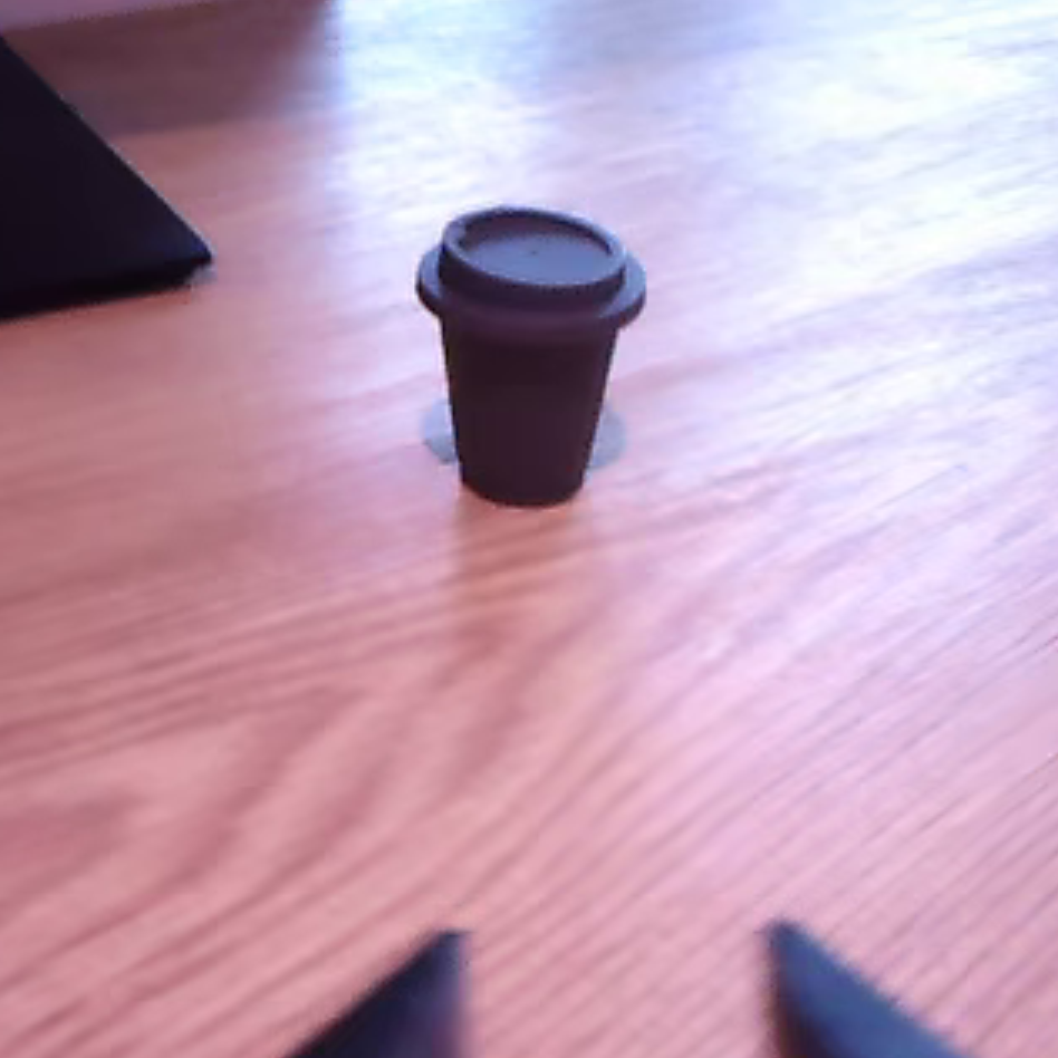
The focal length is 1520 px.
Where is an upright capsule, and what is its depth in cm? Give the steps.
Position in the image: (530, 356)
Opposite edges: (465, 482), (555, 212)
Apparent size = sqrt((555 - 465)^2 + (482 - 212)^2) = 285 px
Physical size: about 4.7 cm
Depth = focal length * physical size / apparent size = 1520 * 4.7 / 285 = 25.1 cm
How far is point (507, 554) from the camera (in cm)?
24.5
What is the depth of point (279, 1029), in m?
0.168
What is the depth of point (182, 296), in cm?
31.6
